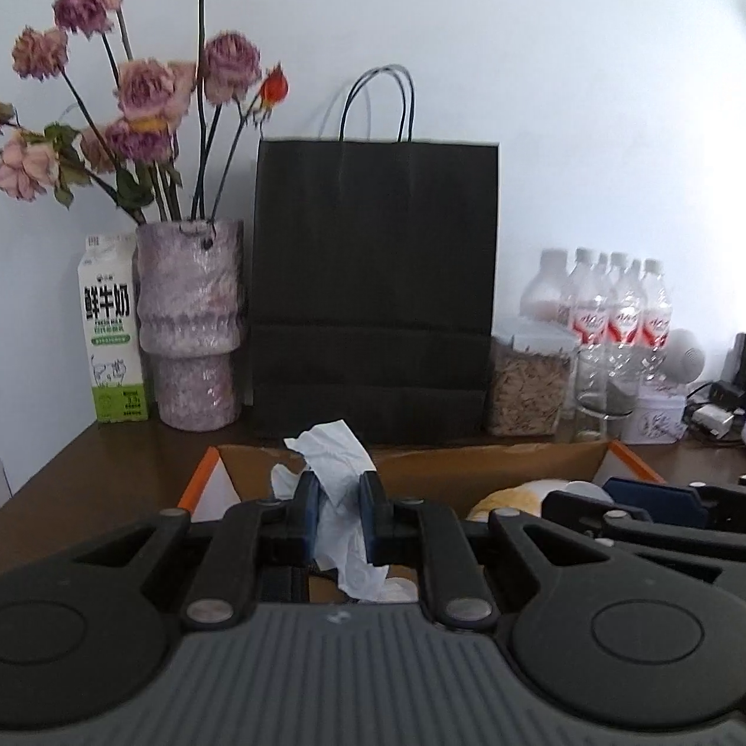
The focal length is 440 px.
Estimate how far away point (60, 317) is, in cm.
58.5
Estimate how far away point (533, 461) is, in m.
0.33
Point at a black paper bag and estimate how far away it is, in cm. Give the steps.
Position in the image: (375, 243)
Edge pixels: (252, 284), (492, 296)
Size in the image = √((492 − 252)² + (296 − 284)²) = 240 px
Actual size ≈ 25.2 cm
Depth = focal length × actual size / size in the image = 440 × 25.2 / 240 = 46.2 cm
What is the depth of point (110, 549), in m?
0.07
